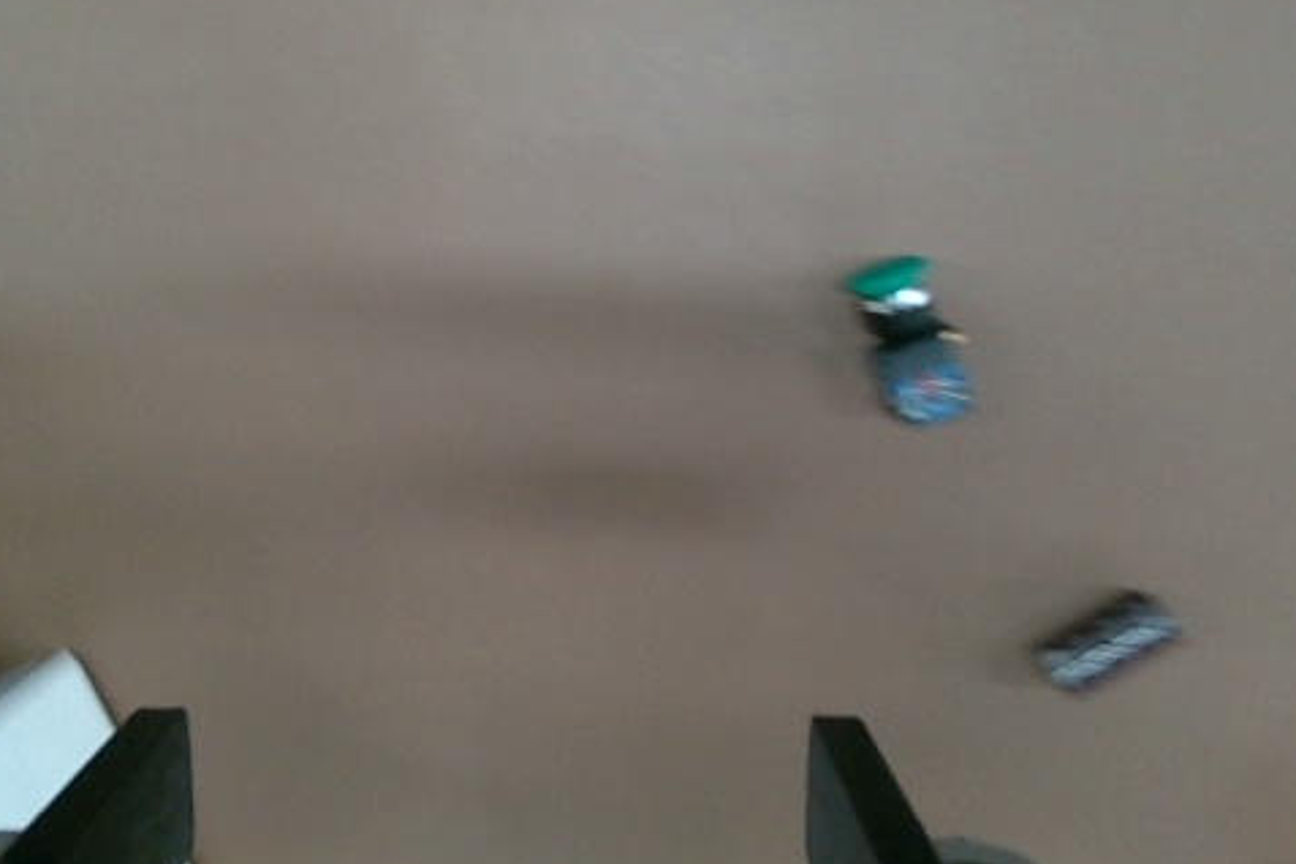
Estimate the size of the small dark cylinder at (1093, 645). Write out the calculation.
True span ≈ 6.7 cm
Endpoints: (1044, 673), (1163, 608)
Span in pixels = sqrt((1163 - 1044)^2 + (673 - 608)^2) = 136 px
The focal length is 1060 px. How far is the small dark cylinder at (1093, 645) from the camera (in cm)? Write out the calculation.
Depth = focal length * true span / span in pixels = 1060 * 6.7 / 136 = 52.2 cm
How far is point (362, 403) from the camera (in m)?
0.554
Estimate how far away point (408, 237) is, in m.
0.537
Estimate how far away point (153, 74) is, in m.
0.531
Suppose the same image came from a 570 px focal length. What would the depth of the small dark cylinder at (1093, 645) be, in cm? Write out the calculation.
Depth = focal length * true span / span in pixels = 570 * 6.7 / 136 = 28.1 cm
